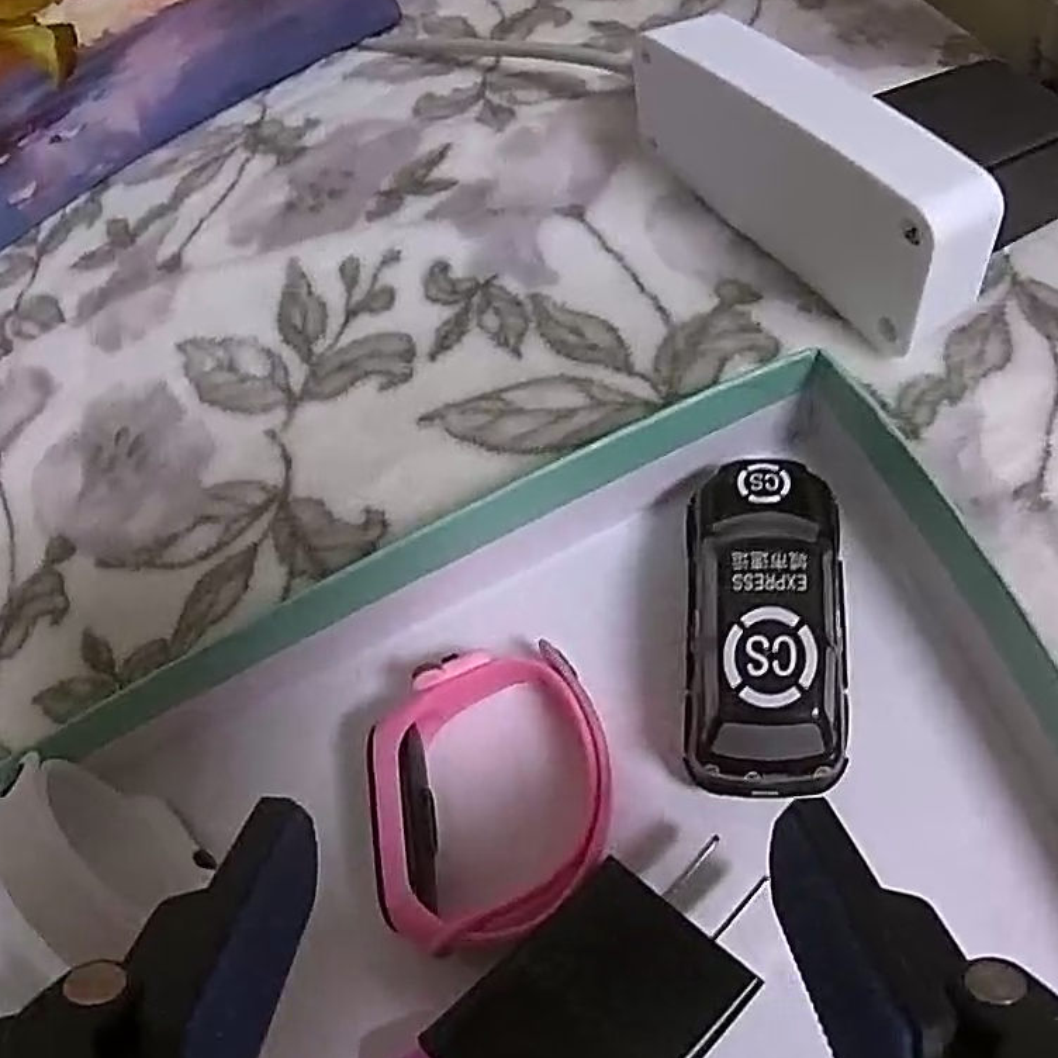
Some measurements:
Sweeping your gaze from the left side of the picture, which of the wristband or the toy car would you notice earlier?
the wristband

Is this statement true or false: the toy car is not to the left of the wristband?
true

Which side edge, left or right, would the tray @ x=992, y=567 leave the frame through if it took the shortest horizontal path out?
right

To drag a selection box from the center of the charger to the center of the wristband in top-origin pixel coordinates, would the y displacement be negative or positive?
negative

